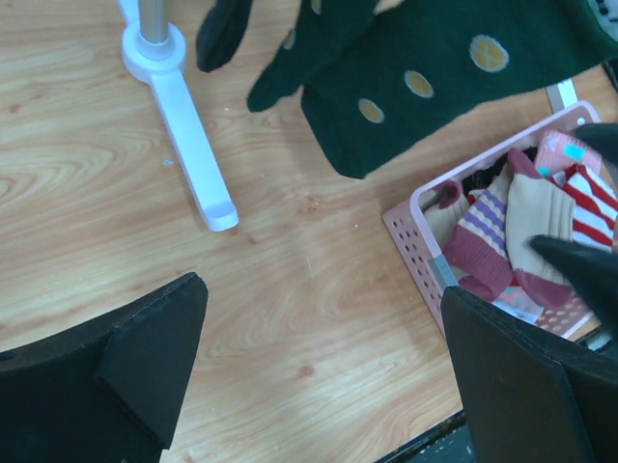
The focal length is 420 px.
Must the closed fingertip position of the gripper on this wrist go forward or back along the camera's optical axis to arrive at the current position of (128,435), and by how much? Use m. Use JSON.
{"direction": "back", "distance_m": 0.054}

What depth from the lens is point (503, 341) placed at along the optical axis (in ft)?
0.310

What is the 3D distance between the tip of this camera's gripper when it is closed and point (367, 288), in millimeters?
311

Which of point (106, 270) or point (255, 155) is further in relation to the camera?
point (255, 155)

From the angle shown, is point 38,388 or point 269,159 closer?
point 38,388

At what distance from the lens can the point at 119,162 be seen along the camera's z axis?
39.6cm

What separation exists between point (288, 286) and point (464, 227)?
0.626 ft

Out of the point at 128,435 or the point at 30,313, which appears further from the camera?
the point at 30,313

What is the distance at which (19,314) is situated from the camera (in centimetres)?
35.3

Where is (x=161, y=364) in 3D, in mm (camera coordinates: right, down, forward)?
(-39, 36, 112)

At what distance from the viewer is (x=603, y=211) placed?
44.7cm

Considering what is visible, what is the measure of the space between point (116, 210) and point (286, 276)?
17.2 cm

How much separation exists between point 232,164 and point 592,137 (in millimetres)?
311

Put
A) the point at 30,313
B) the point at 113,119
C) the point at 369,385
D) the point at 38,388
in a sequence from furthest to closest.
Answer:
the point at 369,385 > the point at 113,119 > the point at 30,313 > the point at 38,388

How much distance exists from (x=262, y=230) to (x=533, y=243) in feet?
0.886

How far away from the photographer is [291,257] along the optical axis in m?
0.431

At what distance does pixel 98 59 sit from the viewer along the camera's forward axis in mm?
405

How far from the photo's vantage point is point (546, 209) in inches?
17.17

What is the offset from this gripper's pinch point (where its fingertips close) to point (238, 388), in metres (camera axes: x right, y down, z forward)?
(-0.070, 0.129, 0.246)

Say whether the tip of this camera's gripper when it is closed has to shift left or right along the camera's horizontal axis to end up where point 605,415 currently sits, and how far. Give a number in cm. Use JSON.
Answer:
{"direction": "right", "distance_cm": 4.0}

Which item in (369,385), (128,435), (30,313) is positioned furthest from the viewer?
(369,385)

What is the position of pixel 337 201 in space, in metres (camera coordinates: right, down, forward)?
(0.032, -0.033, 0.457)

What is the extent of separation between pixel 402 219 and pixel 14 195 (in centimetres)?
35.2

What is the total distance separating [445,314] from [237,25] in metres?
0.237

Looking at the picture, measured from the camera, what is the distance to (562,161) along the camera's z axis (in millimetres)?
479

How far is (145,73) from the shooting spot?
39.5 cm

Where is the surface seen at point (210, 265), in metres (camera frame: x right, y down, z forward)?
(-0.095, 0.033, 0.406)
